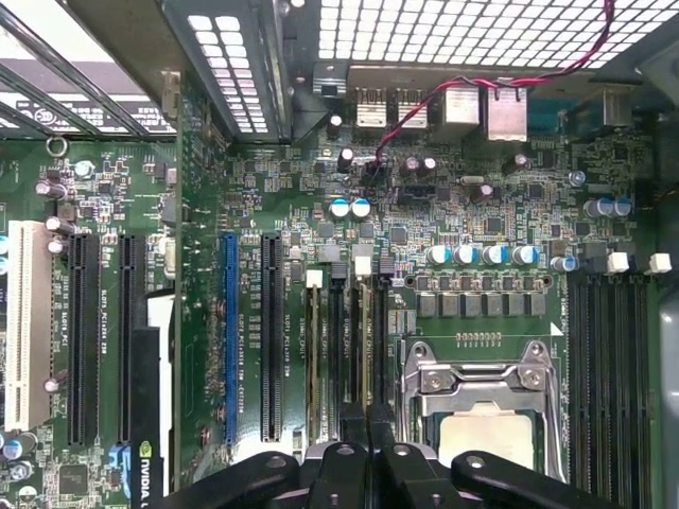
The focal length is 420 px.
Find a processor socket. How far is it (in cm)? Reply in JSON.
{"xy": [476, 423], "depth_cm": 18.8}
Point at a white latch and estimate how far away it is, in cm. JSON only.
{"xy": [363, 263], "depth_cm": 17.6}
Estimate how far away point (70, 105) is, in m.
0.154
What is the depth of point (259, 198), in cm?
19.2
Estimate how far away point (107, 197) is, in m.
0.187
